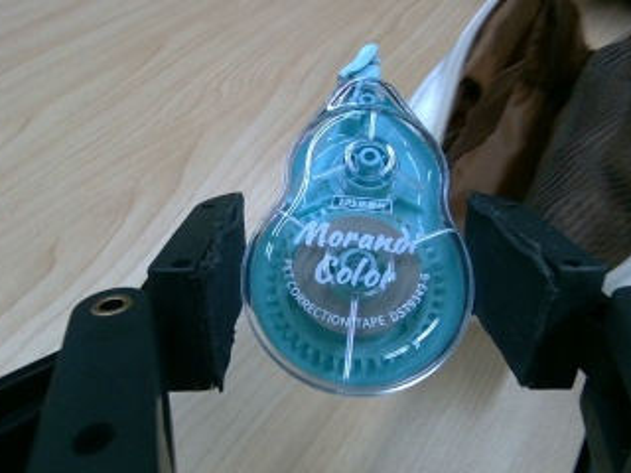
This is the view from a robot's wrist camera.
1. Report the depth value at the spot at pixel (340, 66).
12.9 in
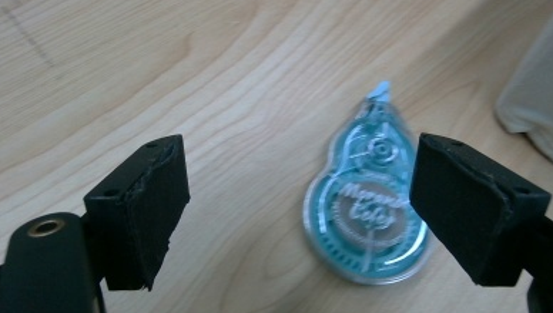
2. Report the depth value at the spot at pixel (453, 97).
6.5 in
